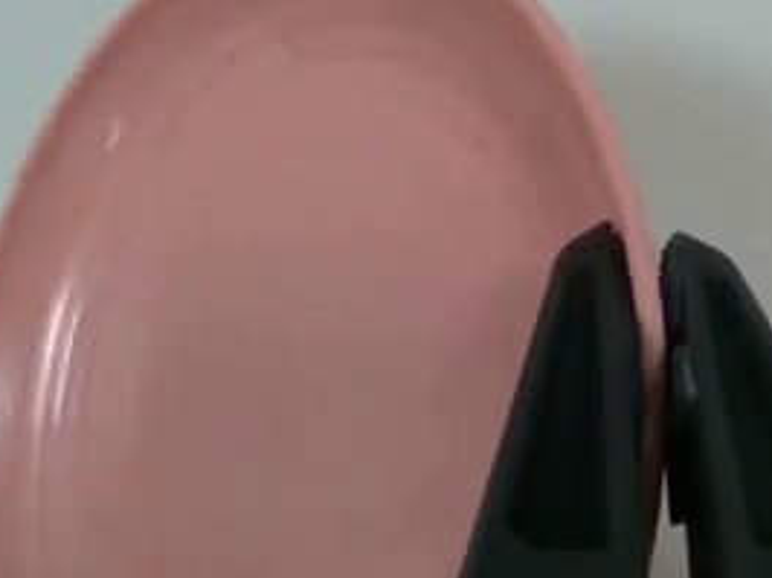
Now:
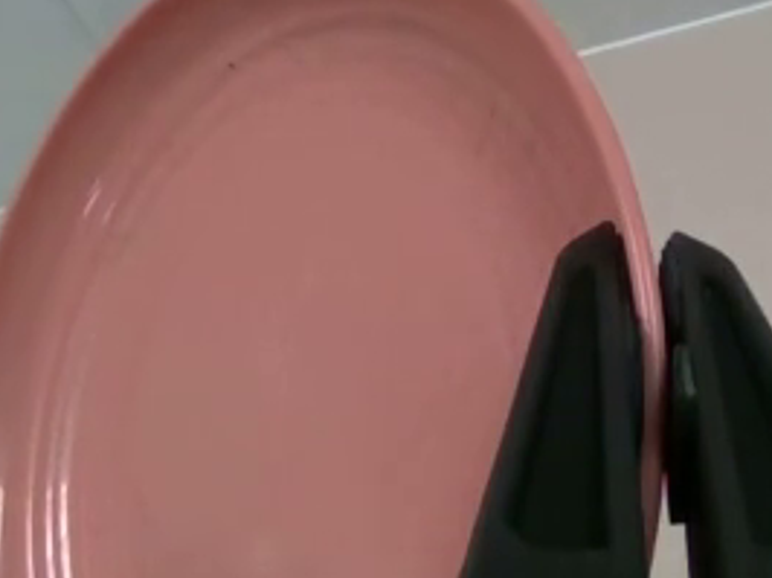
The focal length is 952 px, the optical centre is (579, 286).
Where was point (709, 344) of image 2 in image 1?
on the gripper
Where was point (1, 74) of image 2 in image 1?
out of view
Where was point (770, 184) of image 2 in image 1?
out of view
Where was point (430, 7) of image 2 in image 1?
moved
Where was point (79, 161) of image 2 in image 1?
moved
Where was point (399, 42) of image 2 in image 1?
moved
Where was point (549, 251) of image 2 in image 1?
moved
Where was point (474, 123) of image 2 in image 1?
moved
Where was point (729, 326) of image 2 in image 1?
on the gripper
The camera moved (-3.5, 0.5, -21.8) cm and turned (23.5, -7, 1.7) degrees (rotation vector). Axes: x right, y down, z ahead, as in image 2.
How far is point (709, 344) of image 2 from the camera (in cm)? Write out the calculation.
Same point in image 1: it moves with the camera, so can't triangulate
Estimated depth ≈ 9.8 cm
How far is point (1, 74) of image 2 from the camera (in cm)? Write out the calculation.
Same point in image 1: out of view, so can't triangulate
Estimated depth ≈ 76.7 cm
